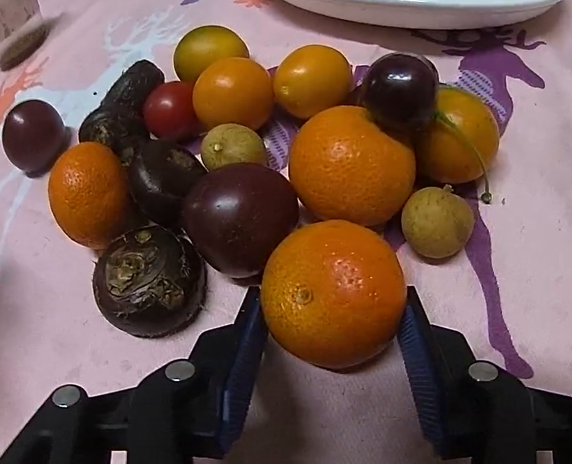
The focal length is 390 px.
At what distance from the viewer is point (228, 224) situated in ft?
0.402

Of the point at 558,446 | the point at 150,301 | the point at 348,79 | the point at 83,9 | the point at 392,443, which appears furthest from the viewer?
the point at 83,9

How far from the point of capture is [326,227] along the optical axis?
0.373 feet

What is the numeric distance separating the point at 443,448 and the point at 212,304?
0.309 ft

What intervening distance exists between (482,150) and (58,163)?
165 millimetres

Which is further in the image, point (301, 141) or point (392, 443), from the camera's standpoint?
point (301, 141)

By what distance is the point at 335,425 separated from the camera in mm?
110

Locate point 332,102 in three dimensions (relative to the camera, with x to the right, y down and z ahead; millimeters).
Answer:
(19, -55, 160)

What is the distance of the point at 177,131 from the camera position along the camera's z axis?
181 millimetres

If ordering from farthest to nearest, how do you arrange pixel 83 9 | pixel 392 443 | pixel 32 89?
pixel 83 9 > pixel 32 89 > pixel 392 443

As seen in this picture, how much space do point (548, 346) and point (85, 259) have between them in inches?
7.34

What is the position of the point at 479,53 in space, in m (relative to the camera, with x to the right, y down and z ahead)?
(0.109, -0.102, 0.189)

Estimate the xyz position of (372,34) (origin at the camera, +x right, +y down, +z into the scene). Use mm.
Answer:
(50, -118, 208)

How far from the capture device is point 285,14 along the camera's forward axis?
0.772 feet

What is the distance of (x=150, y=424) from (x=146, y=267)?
72 millimetres

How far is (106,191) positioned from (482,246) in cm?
14.2

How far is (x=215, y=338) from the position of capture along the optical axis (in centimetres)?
9.7

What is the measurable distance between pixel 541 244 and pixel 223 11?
0.824ft

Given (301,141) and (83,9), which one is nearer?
(301,141)

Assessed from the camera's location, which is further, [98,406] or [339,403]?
[339,403]

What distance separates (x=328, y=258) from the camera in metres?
0.106

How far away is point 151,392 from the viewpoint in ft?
0.244

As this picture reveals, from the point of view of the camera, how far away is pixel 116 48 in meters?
0.260
